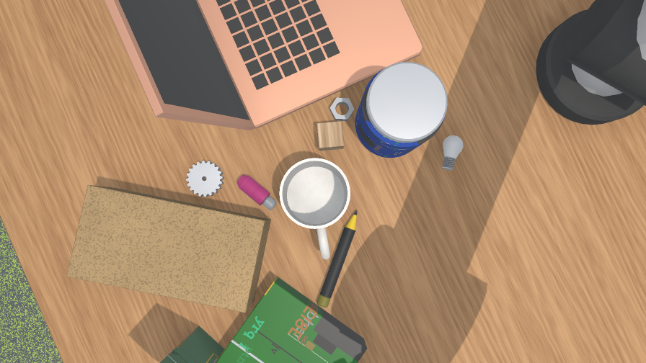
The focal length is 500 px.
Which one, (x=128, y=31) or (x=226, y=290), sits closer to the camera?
(x=128, y=31)

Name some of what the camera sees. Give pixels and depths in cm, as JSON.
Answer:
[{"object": "plug", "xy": [256, 191], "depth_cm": 59.5}, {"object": "mug", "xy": [315, 196], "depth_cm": 61.0}, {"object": "block", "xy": [330, 135], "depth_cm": 58.9}, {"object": "marker", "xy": [337, 262], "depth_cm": 59.6}]

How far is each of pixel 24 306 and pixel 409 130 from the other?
1514 mm

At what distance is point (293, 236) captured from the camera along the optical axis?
612 mm

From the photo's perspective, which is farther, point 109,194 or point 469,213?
point 469,213

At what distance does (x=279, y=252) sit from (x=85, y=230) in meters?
0.217

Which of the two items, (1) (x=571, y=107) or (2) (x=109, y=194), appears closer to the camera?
(2) (x=109, y=194)

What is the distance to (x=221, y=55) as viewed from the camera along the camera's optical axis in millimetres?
607

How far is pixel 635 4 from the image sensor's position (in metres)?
0.466

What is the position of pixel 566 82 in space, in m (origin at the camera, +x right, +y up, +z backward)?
(0.284, 0.116, -0.588)

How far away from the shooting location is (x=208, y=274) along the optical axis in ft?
1.764

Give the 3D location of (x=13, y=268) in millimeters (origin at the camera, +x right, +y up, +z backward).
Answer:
(-953, -267, -1548)

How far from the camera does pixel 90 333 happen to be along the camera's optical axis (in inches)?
23.80

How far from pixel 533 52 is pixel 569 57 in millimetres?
103

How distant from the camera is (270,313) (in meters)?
0.562

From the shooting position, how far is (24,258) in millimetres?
609

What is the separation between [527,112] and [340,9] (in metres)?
0.263

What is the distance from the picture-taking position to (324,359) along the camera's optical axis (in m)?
0.559
